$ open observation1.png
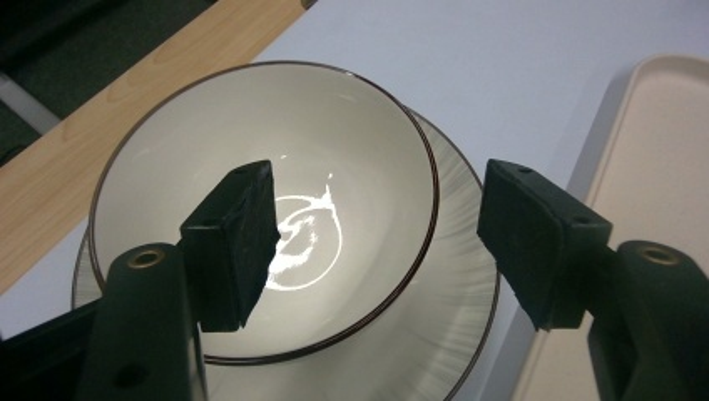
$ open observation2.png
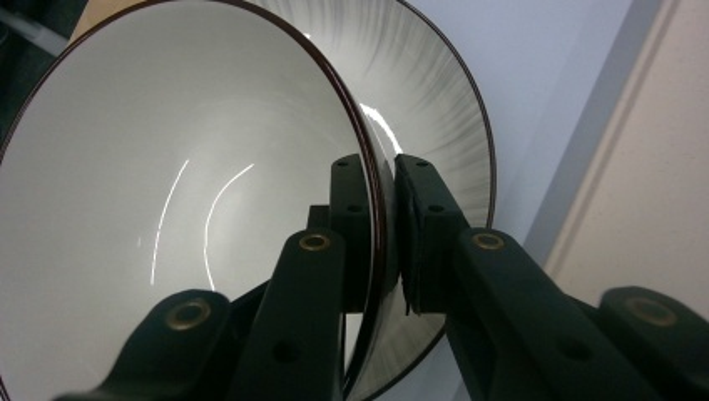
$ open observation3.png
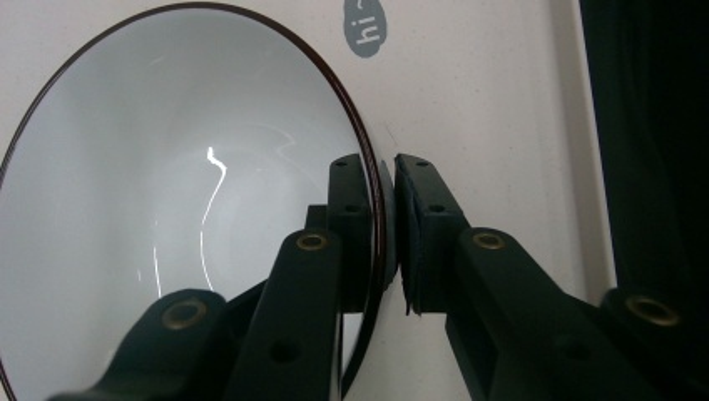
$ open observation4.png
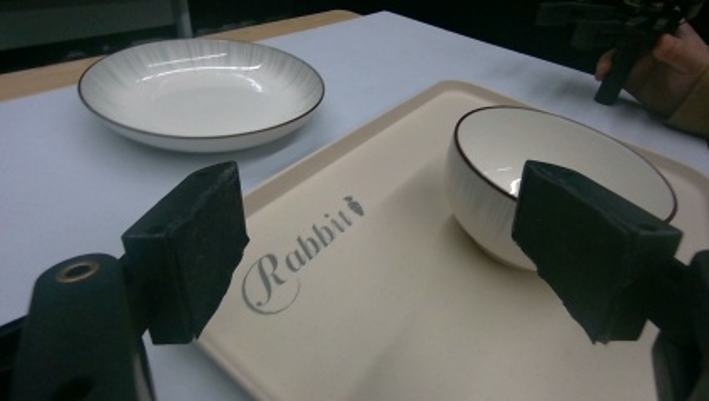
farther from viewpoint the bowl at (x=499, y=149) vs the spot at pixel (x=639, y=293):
the bowl at (x=499, y=149)
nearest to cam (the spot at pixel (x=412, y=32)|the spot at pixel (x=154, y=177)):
the spot at pixel (x=154, y=177)
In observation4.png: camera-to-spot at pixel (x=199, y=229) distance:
7.7 cm
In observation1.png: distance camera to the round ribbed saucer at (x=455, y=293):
15.4 cm
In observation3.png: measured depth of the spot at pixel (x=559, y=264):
14.2 cm
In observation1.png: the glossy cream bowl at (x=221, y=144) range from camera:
15.6 cm
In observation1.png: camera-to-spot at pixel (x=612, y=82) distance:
23.9 cm
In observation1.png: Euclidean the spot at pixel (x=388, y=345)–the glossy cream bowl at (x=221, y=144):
11.2 cm
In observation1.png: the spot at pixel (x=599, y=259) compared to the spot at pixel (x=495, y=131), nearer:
the spot at pixel (x=599, y=259)
